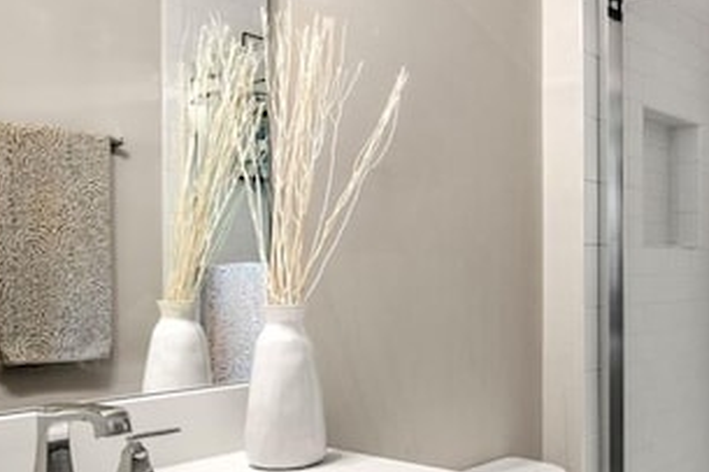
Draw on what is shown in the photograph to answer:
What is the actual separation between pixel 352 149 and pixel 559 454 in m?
0.91

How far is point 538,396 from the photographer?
76.9 inches

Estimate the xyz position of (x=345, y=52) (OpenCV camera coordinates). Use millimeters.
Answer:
(-11, -326, 1545)

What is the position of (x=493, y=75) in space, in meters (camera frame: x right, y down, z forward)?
(0.31, -0.36, 1.86)

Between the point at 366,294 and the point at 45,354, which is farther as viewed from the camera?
the point at 366,294

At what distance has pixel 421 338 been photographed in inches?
65.4

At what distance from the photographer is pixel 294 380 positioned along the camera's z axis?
1.24 metres

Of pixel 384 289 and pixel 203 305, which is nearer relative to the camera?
pixel 203 305

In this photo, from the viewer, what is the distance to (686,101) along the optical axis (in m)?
2.35

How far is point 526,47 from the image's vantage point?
1.96 m

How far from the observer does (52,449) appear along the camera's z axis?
1045mm

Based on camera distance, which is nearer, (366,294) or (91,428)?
(91,428)

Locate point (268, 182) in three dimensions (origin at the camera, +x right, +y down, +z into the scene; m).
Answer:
(-0.14, -0.09, 1.43)

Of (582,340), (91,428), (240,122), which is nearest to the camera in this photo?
(91,428)

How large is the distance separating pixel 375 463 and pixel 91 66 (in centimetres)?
69

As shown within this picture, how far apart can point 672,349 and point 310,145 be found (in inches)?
51.2

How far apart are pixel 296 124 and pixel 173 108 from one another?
0.20 m

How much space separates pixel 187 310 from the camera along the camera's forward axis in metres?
1.32

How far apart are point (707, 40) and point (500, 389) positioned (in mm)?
1336

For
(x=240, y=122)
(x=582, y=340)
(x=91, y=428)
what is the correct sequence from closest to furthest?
(x=91, y=428) → (x=240, y=122) → (x=582, y=340)

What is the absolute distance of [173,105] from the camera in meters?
1.33

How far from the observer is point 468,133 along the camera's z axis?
5.87ft

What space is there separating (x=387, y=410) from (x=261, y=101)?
0.61 metres
